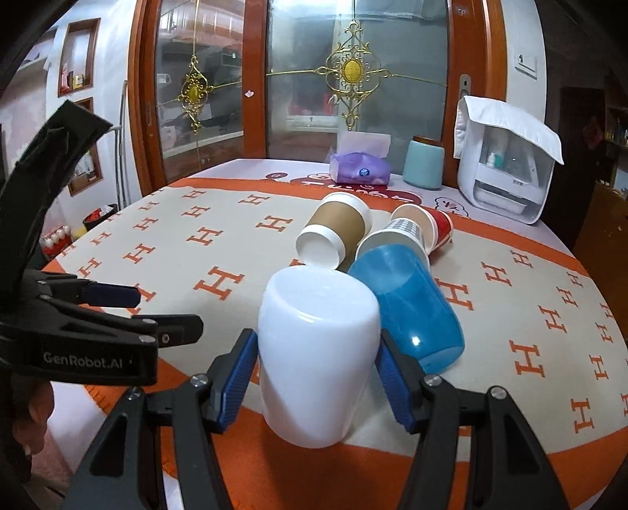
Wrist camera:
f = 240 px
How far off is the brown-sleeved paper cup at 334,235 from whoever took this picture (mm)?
~240mm
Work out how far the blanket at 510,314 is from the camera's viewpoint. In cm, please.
~21.4cm
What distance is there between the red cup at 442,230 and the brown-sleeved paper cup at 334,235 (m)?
~0.148m
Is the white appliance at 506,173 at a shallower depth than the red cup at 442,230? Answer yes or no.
no
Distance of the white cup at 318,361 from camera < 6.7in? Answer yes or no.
yes
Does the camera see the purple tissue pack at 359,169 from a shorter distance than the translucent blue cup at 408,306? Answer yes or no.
no
